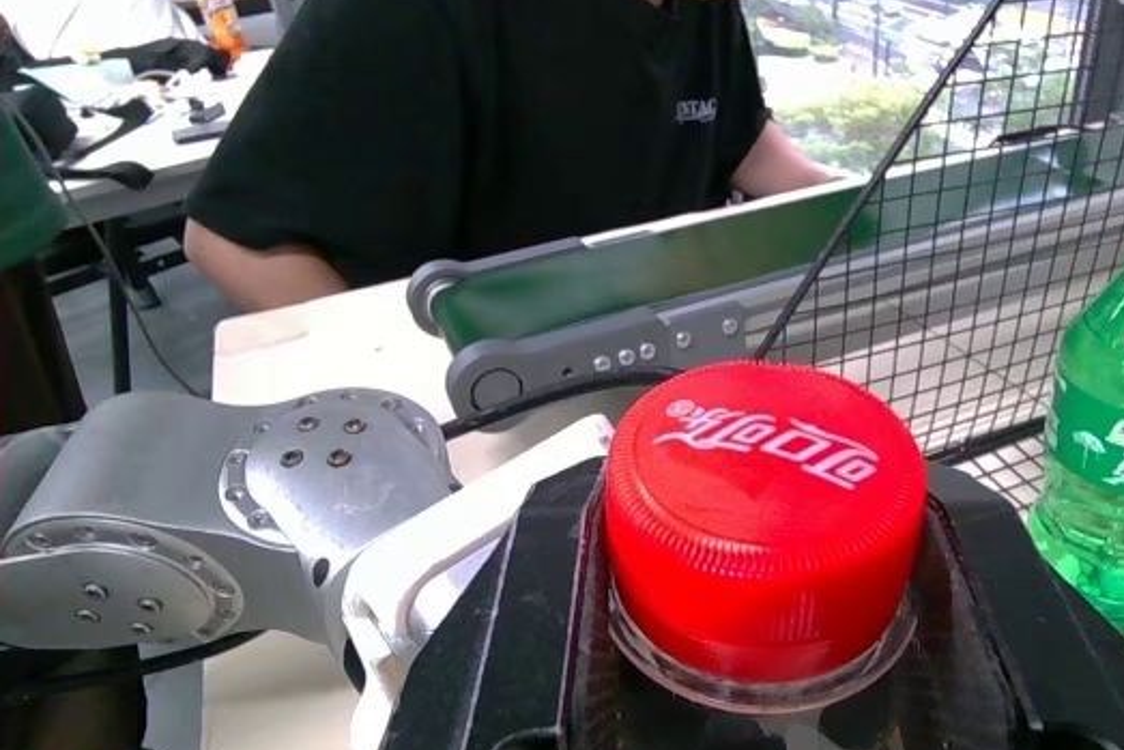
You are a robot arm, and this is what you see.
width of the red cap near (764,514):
27 millimetres
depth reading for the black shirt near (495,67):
679 millimetres
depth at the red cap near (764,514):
70 millimetres
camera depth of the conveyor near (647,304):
429 millimetres
